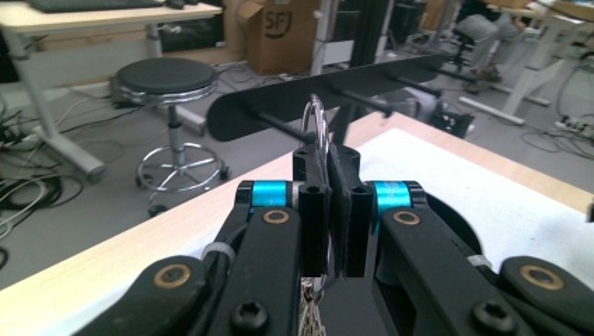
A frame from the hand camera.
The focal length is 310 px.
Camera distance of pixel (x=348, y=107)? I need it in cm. About 22.6 cm.
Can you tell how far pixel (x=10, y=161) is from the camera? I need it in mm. About 1273 mm.
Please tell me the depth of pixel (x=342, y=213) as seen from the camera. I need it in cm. About 8.4 cm.
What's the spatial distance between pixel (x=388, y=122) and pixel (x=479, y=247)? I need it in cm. About 34.2 cm.
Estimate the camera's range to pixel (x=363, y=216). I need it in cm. About 8.2 cm.
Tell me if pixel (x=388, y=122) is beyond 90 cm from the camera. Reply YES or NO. NO.
